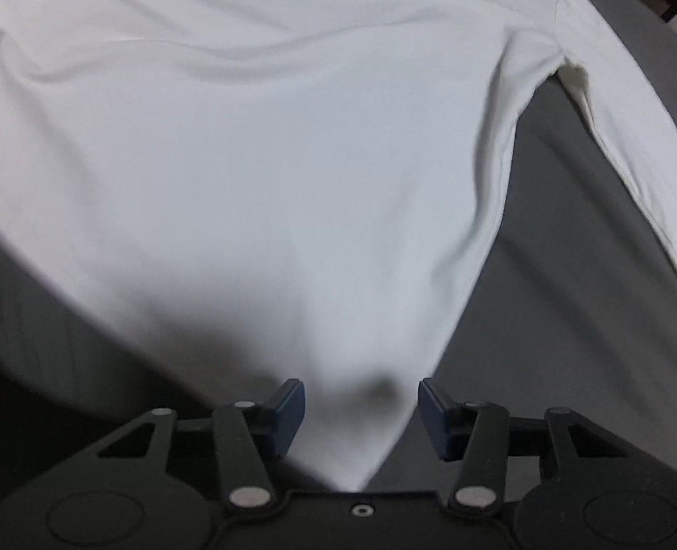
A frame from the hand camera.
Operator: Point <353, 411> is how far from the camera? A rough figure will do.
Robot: 192 millimeters
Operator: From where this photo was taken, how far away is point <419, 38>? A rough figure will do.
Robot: 246 millimeters
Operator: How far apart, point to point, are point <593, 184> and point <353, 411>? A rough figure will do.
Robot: 230 millimeters
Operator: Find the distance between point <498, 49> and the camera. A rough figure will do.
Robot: 250 millimeters
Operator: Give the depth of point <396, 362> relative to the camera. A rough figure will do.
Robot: 198 millimeters
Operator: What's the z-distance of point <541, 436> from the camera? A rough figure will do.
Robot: 75 millimeters
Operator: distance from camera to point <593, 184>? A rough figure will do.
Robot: 231 millimeters
